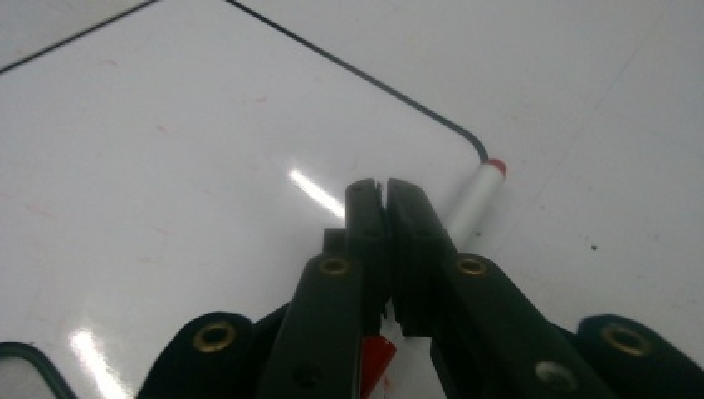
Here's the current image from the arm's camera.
### Distance from the marker near column 472, row 201 to the point at column 249, row 190?
8.4 cm

### What depth would a depth sensor at the camera report for the marker near column 472, row 201?
13.6 cm

### Is the point at column 249, row 190 or is the point at column 434, row 223 the farther one from the camera?
the point at column 249, row 190

### Determine whether the point at column 37, row 183 is positioned at a distance of less than 20 cm from the camera.
yes

### What's the spatial distance between the point at column 434, row 223 and the point at column 357, row 85?
10.7 cm

